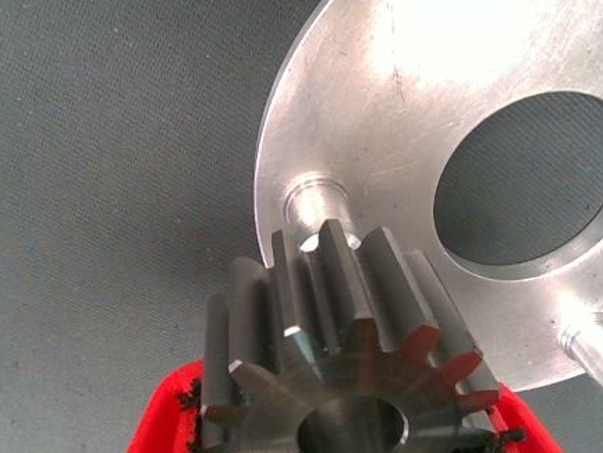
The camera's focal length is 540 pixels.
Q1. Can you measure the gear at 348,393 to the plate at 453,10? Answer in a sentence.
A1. My estimate is 3.3 inches.

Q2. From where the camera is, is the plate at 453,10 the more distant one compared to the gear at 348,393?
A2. yes

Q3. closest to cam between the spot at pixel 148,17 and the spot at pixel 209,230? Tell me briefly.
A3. Should be the spot at pixel 148,17.

